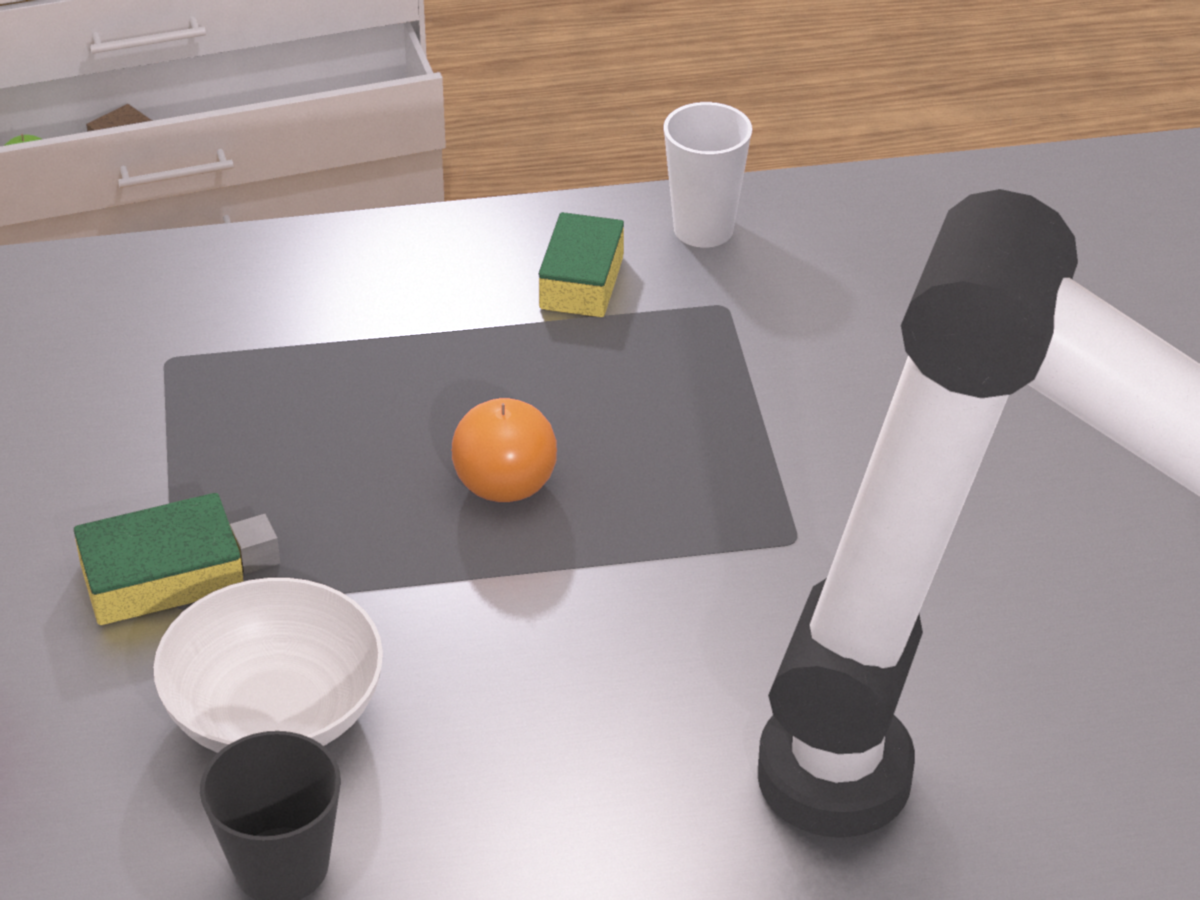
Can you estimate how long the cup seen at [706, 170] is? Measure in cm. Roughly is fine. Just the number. 12
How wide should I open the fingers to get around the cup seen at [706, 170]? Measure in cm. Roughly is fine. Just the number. 6
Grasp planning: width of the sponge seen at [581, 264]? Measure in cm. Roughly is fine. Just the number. 6
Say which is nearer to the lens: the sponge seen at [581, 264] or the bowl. bowl
